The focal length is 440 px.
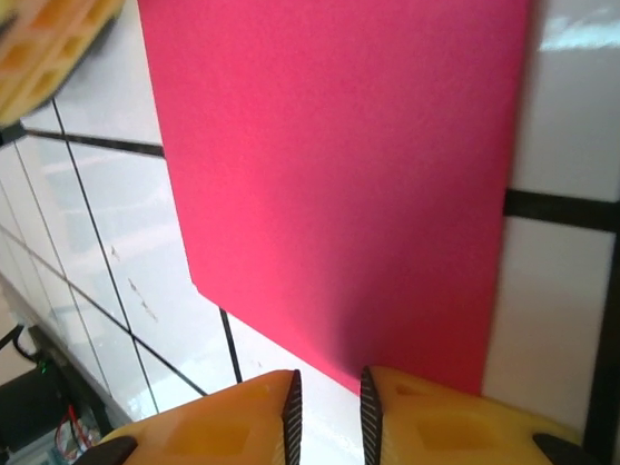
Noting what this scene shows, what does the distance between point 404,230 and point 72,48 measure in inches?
3.66

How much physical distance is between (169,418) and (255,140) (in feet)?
0.182

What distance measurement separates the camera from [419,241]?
7.2cm

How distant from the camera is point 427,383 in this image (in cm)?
8.0

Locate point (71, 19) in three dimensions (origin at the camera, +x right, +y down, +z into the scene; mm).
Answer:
(-50, -45, 92)

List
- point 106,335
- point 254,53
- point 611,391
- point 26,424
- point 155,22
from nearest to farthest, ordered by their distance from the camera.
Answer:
point 611,391
point 254,53
point 155,22
point 106,335
point 26,424

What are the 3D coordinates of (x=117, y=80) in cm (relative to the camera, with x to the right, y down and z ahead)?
(-5.7, -4.5, 13.2)

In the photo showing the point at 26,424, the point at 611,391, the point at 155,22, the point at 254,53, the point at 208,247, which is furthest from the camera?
the point at 26,424

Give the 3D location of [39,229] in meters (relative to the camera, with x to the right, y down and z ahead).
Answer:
(-0.182, -0.002, 0.299)

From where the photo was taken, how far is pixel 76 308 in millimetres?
309

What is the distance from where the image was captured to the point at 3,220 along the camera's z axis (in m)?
0.400

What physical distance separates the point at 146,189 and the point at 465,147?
11.4 cm

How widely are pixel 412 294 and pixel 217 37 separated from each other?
6.4 cm

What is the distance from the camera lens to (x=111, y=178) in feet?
0.540

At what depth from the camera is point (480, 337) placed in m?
0.070

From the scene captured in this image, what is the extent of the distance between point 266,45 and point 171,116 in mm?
44

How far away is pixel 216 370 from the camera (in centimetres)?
16.0

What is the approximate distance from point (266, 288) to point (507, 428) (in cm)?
6.5

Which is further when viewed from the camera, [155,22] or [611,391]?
[155,22]

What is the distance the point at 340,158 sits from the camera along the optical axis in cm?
7.8

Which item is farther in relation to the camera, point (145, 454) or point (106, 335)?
point (106, 335)

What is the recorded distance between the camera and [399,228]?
7.4cm
